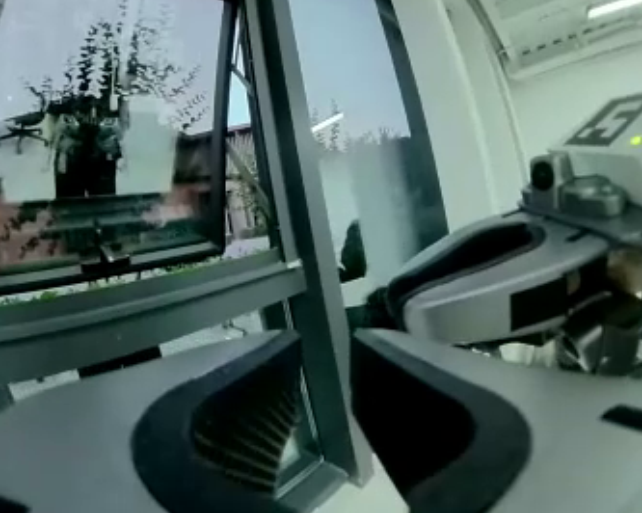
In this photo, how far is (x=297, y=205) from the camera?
657 millimetres

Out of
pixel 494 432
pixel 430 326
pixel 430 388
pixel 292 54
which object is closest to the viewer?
pixel 494 432

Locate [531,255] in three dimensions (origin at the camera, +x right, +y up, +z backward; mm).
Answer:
(95, -4, -117)

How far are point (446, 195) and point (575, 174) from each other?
1195mm

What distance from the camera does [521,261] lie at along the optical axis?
0.383 ft

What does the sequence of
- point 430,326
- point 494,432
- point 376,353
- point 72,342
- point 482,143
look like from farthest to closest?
point 482,143, point 72,342, point 430,326, point 376,353, point 494,432

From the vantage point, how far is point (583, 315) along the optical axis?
0.114m

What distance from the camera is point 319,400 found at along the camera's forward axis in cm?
78.3

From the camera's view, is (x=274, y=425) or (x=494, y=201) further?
(x=494, y=201)

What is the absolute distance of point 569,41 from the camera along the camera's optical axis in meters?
2.374

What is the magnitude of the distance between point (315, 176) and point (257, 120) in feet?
0.628

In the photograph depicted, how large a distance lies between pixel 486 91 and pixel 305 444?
237.2cm

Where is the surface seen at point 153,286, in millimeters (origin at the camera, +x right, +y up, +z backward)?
(-283, -61, -467)

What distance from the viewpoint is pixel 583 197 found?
0.383 ft

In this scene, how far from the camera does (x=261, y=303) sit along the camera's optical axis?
614 millimetres

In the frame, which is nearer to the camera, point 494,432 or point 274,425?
point 494,432

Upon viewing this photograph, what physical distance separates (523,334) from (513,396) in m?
0.072

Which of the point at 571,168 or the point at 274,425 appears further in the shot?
the point at 571,168

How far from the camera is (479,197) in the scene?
113.8 centimetres

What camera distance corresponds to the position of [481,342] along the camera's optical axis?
12.3cm

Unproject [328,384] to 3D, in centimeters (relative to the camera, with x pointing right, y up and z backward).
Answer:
(1.9, -32.8, -74.2)

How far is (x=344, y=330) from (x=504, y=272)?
630 mm

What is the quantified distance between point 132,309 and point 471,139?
128.5cm
